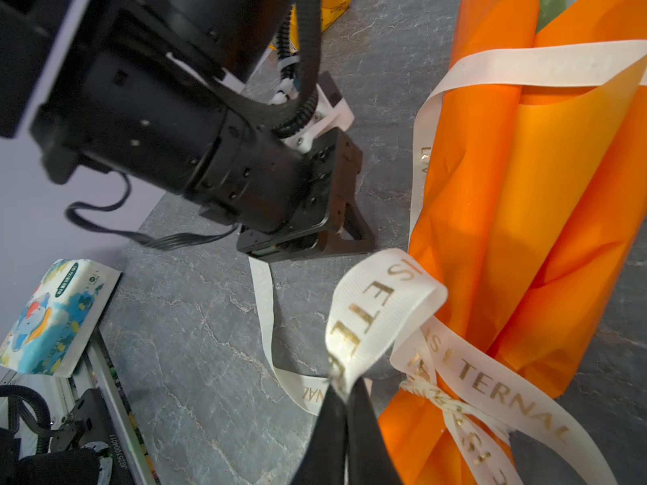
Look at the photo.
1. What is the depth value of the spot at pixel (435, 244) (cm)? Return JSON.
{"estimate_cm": 17.5}
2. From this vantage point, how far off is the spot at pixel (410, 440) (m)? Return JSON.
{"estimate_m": 0.144}
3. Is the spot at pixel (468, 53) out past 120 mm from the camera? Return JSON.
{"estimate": true}
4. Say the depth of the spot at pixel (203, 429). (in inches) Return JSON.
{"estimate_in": 10.8}
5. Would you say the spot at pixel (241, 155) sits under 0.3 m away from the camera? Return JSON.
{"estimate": true}
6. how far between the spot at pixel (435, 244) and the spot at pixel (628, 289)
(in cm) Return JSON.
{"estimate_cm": 12.5}
